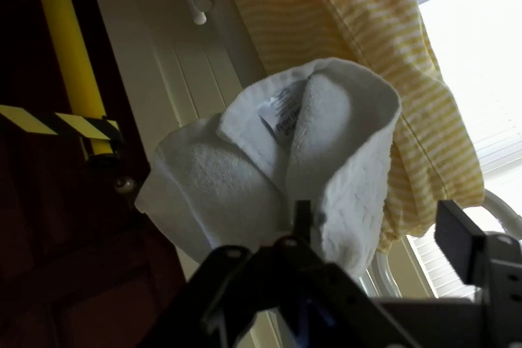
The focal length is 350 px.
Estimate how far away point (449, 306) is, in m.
0.09
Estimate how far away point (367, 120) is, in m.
0.24
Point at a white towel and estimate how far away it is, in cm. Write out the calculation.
Pixel: (222, 185)
Edges: (160, 142), (387, 179)
Span in pixels = √((387 - 160)² + (179 - 142)²) = 230 px
Real span ≈ 13.8 cm
Distance = focal length · real span / span in pixels = 350 · 13.8 / 230 = 21.0 cm
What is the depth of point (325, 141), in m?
0.22
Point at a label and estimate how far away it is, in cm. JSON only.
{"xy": [282, 114], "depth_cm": 24.3}
